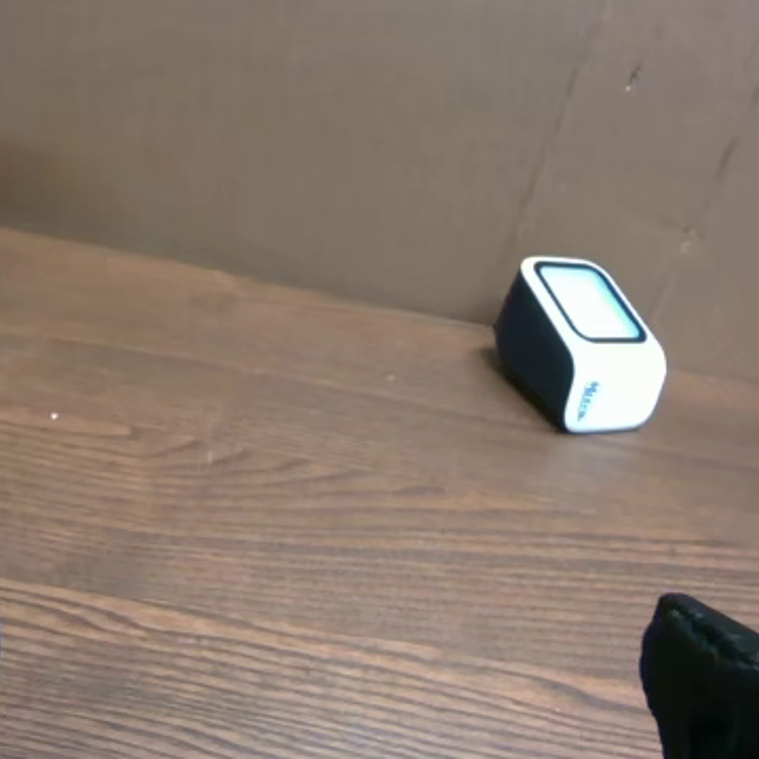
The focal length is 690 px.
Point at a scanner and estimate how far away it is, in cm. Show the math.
Location: (585, 342)
Edge pixels: (515, 281), (645, 418)
Size in pixels = sqrt((645 - 515)^2 + (418 - 281)^2) = 189 px
True size ≈ 14.0 cm
Depth = focal length * true size / size in pixels = 690 * 14.0 / 189 = 51.1 cm
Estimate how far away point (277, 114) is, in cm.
56.5
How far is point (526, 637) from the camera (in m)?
0.32
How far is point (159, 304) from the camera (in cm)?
54.1
